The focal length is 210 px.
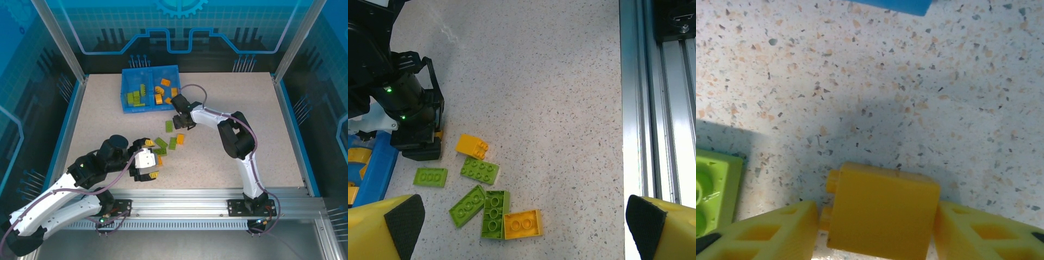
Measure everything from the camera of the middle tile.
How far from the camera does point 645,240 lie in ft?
0.26

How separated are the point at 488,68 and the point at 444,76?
0.12m

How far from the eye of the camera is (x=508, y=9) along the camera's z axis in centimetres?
52.0

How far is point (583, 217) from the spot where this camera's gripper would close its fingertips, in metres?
0.21

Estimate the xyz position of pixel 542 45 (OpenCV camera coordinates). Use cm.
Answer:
(4.1, -17.0, 42.6)

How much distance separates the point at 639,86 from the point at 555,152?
6.43 inches

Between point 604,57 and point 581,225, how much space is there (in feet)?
0.90

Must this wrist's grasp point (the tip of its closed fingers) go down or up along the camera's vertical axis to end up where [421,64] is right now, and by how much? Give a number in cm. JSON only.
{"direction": "up", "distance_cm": 12.2}

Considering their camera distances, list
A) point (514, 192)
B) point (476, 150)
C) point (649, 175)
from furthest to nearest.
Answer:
point (476, 150) → point (514, 192) → point (649, 175)

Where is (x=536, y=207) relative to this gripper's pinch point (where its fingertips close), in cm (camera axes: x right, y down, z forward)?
(2.0, 7.6, 20.6)

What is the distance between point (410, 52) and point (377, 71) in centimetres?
5.6

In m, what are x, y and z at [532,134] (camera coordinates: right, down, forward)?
(0.018, 0.008, 0.351)

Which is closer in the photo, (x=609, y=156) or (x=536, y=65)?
(x=609, y=156)

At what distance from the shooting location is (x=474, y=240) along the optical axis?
0.31 meters

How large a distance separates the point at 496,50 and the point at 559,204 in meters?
0.35

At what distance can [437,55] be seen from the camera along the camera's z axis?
54.6cm

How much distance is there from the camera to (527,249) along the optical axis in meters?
0.28

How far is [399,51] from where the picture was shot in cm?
62.5

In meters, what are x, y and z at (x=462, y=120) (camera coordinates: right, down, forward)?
(-0.116, -0.018, 0.418)

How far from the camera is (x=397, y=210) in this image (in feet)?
0.25

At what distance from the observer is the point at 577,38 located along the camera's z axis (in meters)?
0.40

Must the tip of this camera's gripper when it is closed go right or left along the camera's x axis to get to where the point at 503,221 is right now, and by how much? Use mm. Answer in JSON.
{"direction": "left", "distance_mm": 26}

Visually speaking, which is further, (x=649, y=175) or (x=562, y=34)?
(x=562, y=34)

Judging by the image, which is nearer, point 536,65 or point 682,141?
point 682,141

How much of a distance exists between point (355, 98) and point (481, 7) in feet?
1.45

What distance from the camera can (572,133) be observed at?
0.33 m

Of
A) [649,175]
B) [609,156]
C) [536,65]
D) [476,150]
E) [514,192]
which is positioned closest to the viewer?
[649,175]
